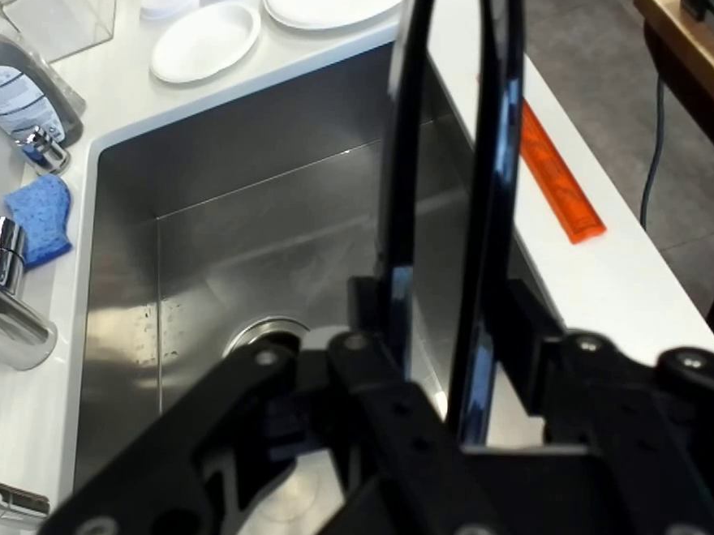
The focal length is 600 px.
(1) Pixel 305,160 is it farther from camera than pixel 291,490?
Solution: yes
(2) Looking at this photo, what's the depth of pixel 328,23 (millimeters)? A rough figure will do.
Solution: 702mm
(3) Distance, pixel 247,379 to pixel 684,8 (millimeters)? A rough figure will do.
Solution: 666mm
